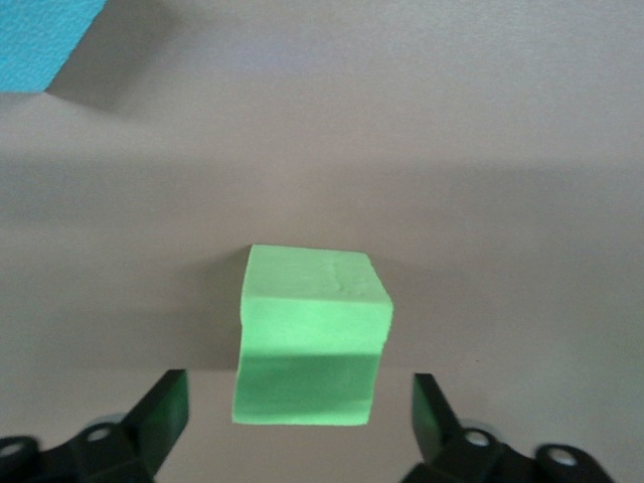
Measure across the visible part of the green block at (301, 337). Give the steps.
Actual size ≈ 5.0 cm
Endpoints: (241, 333), (384, 343)
Size in pixels = √((384 − 241)² + (343 − 333)²) = 143 px
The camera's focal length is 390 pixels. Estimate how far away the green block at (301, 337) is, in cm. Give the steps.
Depth = focal length × actual size ÷ size in pixels = 390 × 5.0 ÷ 143 = 13.6 cm
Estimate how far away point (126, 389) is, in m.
0.23
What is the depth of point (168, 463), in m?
0.25
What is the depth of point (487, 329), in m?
0.23
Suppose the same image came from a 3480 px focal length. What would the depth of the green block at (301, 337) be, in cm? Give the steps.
Depth = focal length × actual size ÷ size in pixels = 3480 × 5.0 ÷ 143 = 121.7 cm
